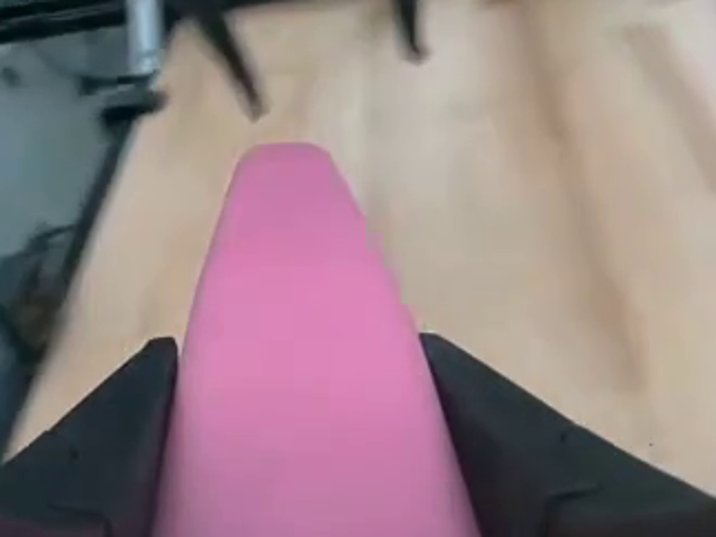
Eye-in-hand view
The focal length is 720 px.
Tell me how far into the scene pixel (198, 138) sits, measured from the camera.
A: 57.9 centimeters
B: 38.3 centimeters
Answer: A
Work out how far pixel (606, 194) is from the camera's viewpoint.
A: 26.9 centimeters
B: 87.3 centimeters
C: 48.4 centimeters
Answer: C
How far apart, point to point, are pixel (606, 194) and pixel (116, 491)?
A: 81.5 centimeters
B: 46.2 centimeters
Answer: B
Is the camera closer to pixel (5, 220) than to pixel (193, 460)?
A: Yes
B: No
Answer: B
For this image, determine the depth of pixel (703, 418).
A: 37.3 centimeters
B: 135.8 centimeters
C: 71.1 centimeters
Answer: A
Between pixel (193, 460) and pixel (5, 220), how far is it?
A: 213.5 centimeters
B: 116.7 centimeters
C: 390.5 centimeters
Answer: A
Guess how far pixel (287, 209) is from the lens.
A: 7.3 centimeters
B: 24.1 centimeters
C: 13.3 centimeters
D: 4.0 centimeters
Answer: C
